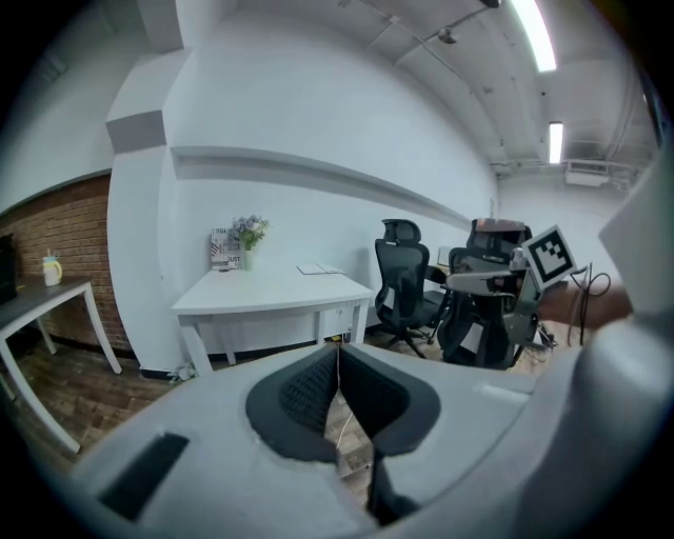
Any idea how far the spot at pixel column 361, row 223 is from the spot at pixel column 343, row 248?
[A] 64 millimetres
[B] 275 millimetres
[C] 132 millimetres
[B] 275 millimetres
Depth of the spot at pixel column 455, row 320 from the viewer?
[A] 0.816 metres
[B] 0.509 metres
[A] 0.816 metres
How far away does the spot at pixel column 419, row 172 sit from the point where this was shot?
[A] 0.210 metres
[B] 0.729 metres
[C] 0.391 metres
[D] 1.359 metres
[D] 1.359 metres
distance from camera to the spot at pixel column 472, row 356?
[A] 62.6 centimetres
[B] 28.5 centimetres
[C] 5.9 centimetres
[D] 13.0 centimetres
[A] 62.6 centimetres
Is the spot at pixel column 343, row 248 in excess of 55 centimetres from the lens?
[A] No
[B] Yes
[B] Yes
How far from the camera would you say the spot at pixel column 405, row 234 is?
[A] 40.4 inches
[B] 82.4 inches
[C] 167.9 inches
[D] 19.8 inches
[A] 40.4 inches
